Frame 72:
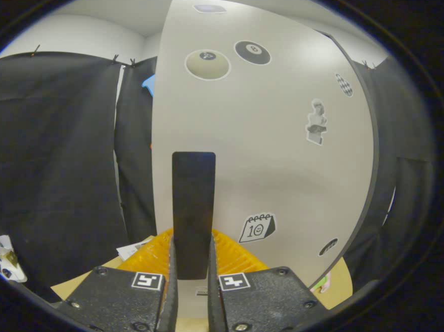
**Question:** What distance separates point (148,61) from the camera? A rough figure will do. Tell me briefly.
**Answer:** Roughly 91cm from the viewpoint.

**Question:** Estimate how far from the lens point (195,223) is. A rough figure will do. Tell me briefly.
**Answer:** Maybe 12cm.

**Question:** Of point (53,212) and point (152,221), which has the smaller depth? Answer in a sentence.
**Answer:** Point (53,212) is nearer.

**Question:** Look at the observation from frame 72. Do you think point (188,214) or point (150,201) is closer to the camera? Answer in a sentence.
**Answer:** That would be point (188,214).

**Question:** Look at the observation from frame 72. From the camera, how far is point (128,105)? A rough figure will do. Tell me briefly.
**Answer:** Roughly 97cm from the viewpoint.

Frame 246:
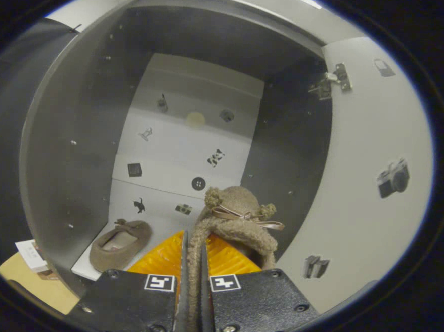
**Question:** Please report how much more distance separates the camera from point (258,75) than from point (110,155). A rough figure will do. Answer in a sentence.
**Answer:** It's 10cm farther away.

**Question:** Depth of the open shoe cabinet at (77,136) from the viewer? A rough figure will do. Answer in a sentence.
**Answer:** That's 16cm.

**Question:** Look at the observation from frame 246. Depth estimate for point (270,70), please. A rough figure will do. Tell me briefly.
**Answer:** Depth: 37cm.

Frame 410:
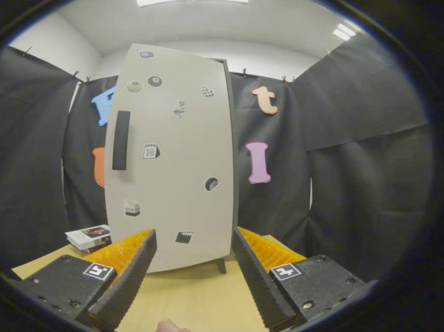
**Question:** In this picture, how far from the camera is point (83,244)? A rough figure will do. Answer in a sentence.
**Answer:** It's about 40cm away.

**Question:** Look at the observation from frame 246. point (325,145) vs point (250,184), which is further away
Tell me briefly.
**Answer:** Point (250,184), I'd say.

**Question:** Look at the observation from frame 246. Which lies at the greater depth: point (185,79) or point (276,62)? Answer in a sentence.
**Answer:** Point (185,79) lies farther out.

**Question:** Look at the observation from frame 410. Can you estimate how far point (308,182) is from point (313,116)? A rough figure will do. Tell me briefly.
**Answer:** 56cm

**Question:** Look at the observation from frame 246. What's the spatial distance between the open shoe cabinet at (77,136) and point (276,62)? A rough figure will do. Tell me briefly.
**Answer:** About 45cm apart.

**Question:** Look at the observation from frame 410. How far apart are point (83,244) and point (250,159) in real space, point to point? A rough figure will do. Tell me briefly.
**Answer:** Estimated: 107cm.

